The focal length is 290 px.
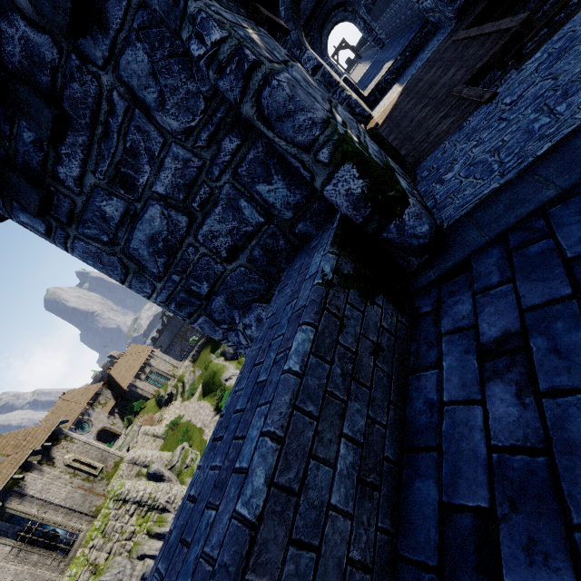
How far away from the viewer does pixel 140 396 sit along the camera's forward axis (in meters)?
42.1

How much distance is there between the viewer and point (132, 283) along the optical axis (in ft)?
13.5

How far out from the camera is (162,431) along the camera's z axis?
32.3 m

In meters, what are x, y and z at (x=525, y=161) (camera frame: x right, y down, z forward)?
(2.08, -1.15, 2.58)

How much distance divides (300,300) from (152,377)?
4836 centimetres

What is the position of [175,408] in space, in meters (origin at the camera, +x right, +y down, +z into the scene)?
(-14.63, 15.09, 37.00)

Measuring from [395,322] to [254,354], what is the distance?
50.4 inches

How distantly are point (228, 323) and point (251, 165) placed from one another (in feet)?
7.57

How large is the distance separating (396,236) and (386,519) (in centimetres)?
229

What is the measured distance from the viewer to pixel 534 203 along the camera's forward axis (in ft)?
7.44

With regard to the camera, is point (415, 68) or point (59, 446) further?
point (59, 446)

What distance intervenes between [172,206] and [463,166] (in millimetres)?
3381

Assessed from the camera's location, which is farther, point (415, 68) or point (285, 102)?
point (415, 68)

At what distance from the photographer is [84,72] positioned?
2596mm

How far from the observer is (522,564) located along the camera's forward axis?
4.17ft

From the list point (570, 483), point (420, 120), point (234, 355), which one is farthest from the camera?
point (234, 355)

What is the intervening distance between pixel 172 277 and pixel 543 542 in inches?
157

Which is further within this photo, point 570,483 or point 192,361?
point 192,361

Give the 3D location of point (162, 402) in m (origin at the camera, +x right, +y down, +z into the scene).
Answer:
(-17.25, 15.05, 39.00)

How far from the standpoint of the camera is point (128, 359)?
44.2m

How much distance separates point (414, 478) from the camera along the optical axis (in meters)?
1.85

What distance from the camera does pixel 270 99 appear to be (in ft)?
7.69

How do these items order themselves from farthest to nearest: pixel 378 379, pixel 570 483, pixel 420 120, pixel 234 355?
pixel 234 355 → pixel 420 120 → pixel 378 379 → pixel 570 483
